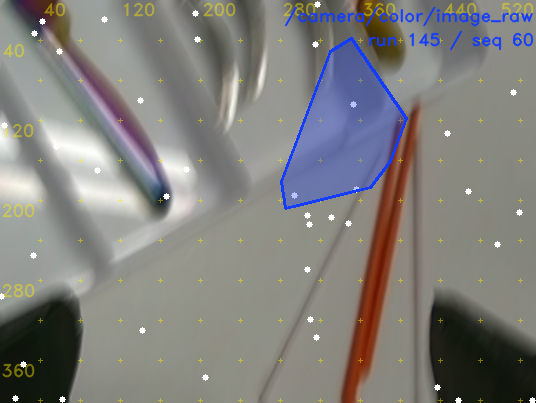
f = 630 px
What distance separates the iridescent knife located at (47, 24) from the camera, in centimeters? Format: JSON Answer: {"value_cm": 30.7}
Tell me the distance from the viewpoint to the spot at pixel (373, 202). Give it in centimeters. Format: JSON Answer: {"value_cm": 40.2}
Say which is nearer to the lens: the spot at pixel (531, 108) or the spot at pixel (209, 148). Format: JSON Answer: {"value": "spot at pixel (209, 148)"}
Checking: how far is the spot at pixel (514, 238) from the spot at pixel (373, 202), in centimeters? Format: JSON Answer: {"value_cm": 13.1}
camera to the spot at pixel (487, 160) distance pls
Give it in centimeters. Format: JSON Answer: {"value_cm": 45.3}
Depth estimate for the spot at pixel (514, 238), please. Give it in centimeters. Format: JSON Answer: {"value_cm": 46.0}
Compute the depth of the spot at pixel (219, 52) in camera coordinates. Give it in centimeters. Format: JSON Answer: {"value_cm": 35.0}
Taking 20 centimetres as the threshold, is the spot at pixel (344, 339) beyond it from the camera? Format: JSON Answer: {"value": true}
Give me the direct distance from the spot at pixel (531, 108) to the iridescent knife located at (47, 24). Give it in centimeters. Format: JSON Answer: {"value_cm": 35.4}
